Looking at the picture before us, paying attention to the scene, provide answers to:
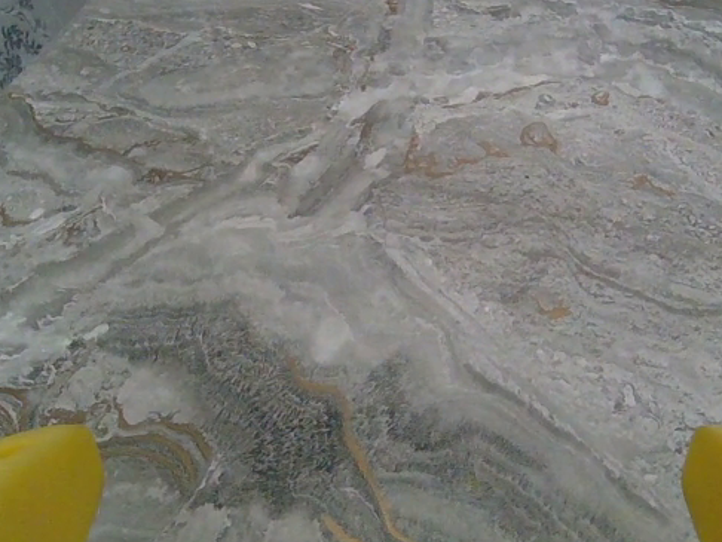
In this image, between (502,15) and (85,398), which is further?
(502,15)

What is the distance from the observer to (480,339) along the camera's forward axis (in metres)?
0.17

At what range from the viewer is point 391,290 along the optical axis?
0.18 metres

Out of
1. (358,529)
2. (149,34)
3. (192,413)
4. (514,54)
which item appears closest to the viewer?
(358,529)

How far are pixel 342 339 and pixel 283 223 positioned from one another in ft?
0.17

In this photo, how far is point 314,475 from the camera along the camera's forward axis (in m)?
0.15

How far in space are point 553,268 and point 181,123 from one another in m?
0.16

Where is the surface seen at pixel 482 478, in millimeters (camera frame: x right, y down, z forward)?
(30, 52, 146)

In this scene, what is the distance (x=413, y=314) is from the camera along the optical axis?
17.5 cm

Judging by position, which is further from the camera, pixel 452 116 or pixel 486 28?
pixel 486 28

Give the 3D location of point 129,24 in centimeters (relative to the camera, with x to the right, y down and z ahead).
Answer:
(-11.6, -12.3, 28.8)

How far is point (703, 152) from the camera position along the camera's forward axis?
0.658 feet

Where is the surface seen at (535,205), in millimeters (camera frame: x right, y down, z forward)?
(59, -22, 194)

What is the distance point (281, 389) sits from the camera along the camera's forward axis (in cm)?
16.6

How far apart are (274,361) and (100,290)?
0.07 m

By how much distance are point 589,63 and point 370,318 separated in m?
0.15

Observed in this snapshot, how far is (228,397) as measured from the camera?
16.6cm

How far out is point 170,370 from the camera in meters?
0.17

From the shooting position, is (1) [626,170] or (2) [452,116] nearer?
(1) [626,170]

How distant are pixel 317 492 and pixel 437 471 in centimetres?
3.1

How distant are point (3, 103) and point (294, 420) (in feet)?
0.68

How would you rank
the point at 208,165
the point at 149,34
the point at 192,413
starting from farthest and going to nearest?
1. the point at 149,34
2. the point at 208,165
3. the point at 192,413

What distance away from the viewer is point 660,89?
0.727 feet
